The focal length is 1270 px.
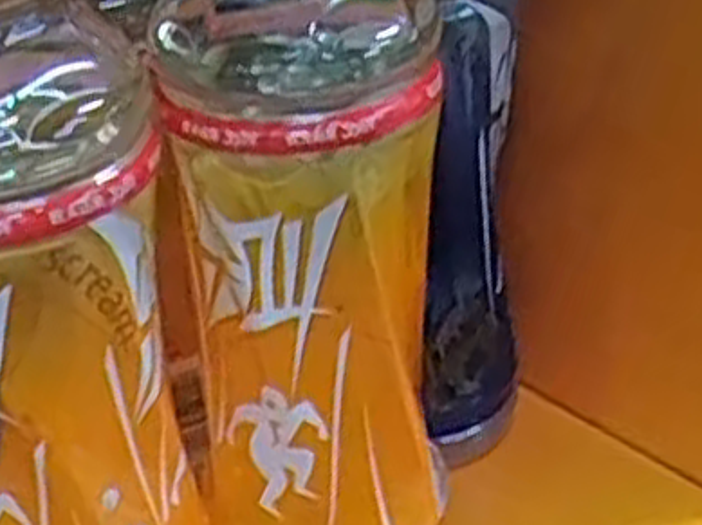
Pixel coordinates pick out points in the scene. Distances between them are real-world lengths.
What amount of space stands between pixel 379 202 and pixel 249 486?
0.09 m

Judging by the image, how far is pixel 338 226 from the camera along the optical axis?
297 mm

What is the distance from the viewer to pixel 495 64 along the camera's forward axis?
14.08 inches

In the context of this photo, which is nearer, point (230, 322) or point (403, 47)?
point (403, 47)

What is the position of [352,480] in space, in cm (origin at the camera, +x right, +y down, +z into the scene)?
(0.0, 5.8, 33.6)

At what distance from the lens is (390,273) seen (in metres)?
0.31

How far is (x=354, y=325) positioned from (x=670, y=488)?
149 mm

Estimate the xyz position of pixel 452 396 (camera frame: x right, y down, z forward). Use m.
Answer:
(0.032, 0.042, 0.404)

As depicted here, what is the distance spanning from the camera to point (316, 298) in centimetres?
30.8

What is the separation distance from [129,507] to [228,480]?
43mm

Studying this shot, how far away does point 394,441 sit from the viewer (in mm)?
336

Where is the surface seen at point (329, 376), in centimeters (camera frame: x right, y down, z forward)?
(-0.6, 2.9, 32.0)

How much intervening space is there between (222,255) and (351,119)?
0.05 m

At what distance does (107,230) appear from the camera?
264 millimetres

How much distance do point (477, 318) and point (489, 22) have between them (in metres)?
0.10

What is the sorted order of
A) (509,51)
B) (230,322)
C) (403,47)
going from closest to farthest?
(403,47) < (230,322) < (509,51)

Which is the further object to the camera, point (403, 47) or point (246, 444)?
point (246, 444)

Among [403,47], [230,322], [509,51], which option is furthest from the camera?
[509,51]

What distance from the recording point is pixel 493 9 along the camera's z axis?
1.126ft

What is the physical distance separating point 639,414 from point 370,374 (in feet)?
0.52

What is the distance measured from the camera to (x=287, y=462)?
329mm

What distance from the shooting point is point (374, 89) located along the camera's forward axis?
284 millimetres
